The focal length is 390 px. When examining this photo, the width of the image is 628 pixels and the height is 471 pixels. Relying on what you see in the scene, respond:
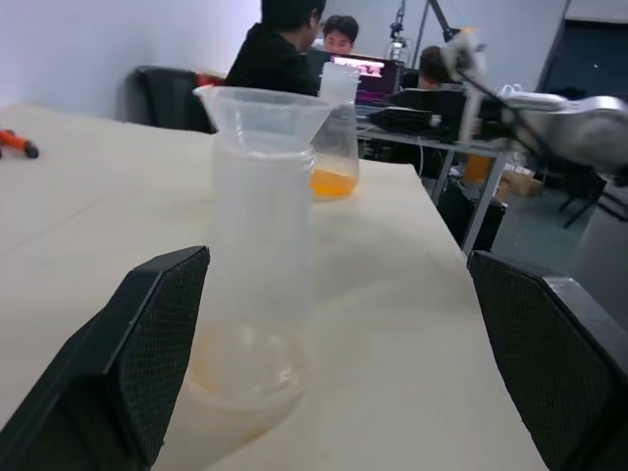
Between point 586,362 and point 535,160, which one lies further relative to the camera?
point 535,160

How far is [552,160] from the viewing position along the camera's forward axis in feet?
1.160

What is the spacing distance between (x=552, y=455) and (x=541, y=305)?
0.086 ft

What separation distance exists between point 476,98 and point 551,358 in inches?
12.82

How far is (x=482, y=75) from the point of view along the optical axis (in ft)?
1.088

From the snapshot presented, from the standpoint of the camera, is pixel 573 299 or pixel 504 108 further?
pixel 504 108

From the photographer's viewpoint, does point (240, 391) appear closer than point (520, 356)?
No

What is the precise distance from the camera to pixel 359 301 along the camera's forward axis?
0.308 meters

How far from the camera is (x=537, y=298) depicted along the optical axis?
73 mm

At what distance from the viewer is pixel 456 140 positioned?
367 millimetres

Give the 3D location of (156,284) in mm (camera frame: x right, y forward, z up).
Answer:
(-29, 70, -9)

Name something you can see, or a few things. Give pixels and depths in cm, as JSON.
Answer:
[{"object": "funnel", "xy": [263, 111], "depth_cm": 15.1}]

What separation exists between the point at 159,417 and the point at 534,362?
2.76 inches

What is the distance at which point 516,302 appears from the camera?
7.9cm

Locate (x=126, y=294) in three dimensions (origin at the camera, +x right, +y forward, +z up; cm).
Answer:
(-3.3, 6.8, -1.0)

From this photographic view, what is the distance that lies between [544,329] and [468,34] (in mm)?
319

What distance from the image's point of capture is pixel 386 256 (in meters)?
0.390

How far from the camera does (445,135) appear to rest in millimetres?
368
